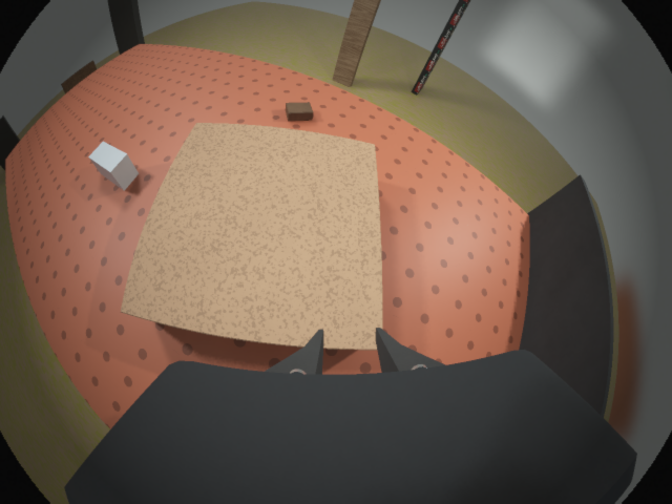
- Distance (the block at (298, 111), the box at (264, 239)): 0.262 metres
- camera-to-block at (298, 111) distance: 0.338 metres
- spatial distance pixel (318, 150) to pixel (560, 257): 0.427 metres
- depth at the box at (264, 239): 0.195 metres
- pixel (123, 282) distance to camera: 0.202 metres
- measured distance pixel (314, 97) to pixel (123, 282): 0.445 metres
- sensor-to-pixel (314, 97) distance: 0.394 metres
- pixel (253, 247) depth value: 0.191 metres
